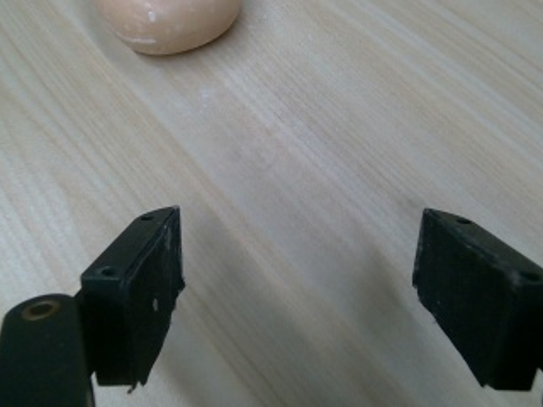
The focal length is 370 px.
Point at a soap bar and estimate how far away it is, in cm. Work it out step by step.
Position in the image: (167, 21)
Endpoints: (111, 27), (229, 27)
Span in the image = 229 - 111 = 118 px
Physical span: about 4.2 cm
Distance from the camera = focal length * physical span / span in the image = 370 * 4.2 / 118 = 13.2 cm
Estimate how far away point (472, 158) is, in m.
0.131
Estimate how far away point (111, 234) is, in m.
0.122
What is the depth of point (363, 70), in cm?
14.2
